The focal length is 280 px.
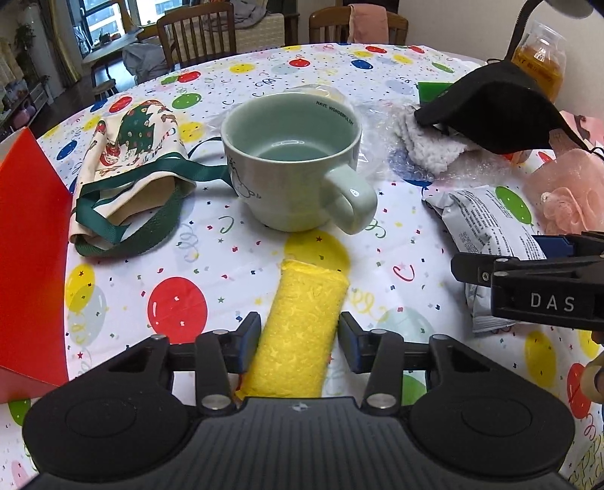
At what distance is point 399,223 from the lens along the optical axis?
0.684ft

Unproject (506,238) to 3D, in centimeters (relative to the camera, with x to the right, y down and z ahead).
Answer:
(13.2, -0.8, 14.5)

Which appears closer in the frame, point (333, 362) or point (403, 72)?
point (333, 362)

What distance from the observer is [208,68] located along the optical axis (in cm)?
39.7

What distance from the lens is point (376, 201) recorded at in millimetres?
143

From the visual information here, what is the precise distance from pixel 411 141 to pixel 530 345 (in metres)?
0.20

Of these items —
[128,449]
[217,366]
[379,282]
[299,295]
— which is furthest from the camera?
[379,282]

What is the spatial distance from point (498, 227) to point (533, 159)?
0.828ft

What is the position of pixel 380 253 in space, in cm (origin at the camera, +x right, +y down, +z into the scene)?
(5.7, 0.1, 19.3)

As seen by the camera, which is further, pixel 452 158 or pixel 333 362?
pixel 452 158

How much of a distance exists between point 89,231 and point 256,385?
0.601 feet

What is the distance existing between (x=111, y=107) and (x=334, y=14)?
80.9 cm

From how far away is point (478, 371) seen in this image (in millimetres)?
67

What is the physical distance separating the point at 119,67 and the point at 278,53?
11.943 feet

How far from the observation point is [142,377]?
0.06 m

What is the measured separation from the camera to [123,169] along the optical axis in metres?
0.23

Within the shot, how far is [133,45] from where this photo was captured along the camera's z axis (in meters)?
1.50

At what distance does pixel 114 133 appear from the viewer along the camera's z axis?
0.836 feet

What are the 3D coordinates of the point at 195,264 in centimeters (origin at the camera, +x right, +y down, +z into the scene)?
(-7.2, 0.9, 18.9)

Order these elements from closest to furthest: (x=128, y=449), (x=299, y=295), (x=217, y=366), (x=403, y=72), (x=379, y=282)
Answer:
(x=128, y=449) → (x=217, y=366) → (x=299, y=295) → (x=379, y=282) → (x=403, y=72)

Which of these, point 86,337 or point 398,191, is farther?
point 398,191

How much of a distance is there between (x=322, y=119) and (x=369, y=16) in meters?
0.97

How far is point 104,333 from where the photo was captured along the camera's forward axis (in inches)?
6.29
